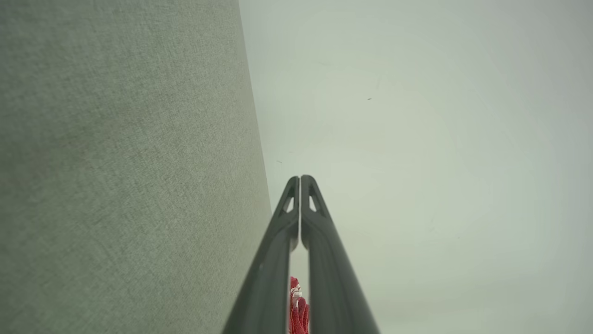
<question>Which one is more distant from the lens: the surface at [481, 156] or the surface at [156, 265]?
[1] the surface at [481, 156] [2] the surface at [156, 265]</question>
<answer>1</answer>
<question>ok so the surface at [181, 93] and the surface at [335, 93], which one is further away from the camera in this shot
[1] the surface at [335, 93] [2] the surface at [181, 93]</question>
<answer>1</answer>
<question>Depth-wise, which is further back, the surface at [298, 136] or the surface at [367, 12]?
[1] the surface at [298, 136] [2] the surface at [367, 12]</question>
<answer>1</answer>
<question>How far from the camera would you say the surface at [362, 98] is?
[1] 23 cm [2] 49 cm [3] 11 cm [4] 5 cm</question>
<answer>2</answer>
